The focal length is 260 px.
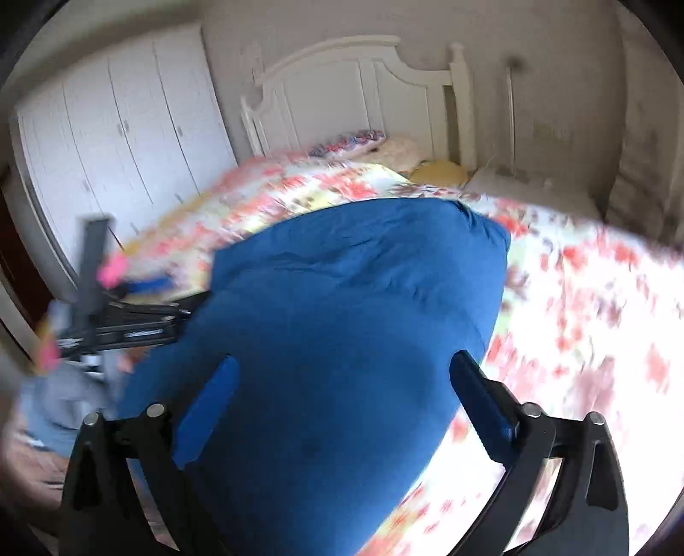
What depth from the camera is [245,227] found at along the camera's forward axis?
1.582 ft

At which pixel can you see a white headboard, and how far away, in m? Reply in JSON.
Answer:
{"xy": [364, 90], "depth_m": 1.051}

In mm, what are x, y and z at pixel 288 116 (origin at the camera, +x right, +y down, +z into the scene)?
(-347, -1052, 1411)

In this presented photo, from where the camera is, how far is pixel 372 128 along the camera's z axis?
1173 millimetres

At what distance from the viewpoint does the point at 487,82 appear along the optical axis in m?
0.72

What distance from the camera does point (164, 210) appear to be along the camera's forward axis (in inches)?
61.72

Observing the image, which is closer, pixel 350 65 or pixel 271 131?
pixel 350 65

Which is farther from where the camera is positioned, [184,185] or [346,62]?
[184,185]

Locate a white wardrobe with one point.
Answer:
[119, 141]

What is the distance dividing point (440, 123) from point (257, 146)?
4.485ft

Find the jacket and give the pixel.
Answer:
(342, 342)

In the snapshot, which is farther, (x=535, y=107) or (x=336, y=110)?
(x=336, y=110)

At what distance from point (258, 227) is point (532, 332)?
477 mm

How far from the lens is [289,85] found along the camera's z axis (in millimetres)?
1249

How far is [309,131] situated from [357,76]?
48.5 centimetres

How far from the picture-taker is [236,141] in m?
1.83

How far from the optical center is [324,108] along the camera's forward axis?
1.25 m

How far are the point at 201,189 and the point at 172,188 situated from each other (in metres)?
0.27

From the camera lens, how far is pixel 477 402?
0.08 m

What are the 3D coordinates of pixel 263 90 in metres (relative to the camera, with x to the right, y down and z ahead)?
(-0.538, -1.294, 1.369)
